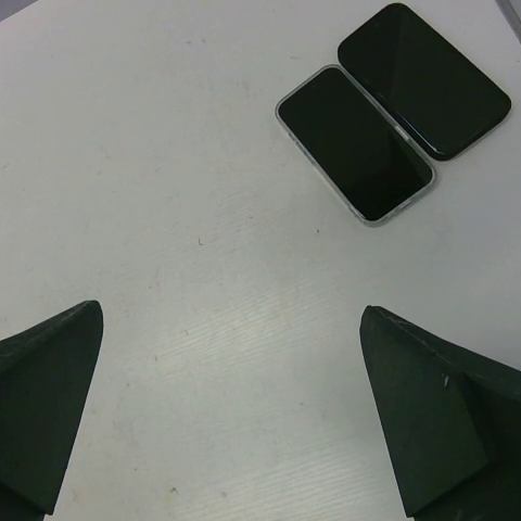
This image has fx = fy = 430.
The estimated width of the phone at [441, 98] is 79 mm.
